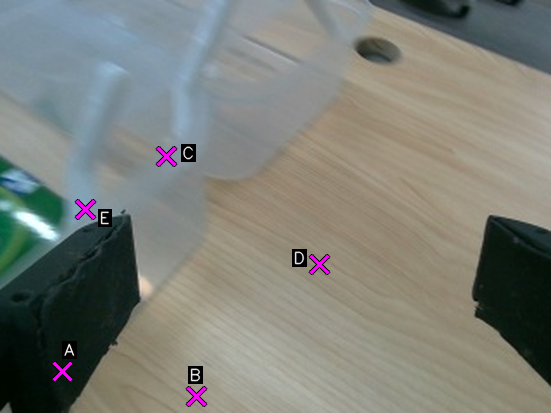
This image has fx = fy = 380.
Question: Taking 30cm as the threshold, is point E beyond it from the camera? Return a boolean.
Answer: false

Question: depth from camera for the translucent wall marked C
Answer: 15.9cm

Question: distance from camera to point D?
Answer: 24.5cm

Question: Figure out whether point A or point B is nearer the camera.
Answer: point A

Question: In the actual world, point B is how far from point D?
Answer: 10.6cm

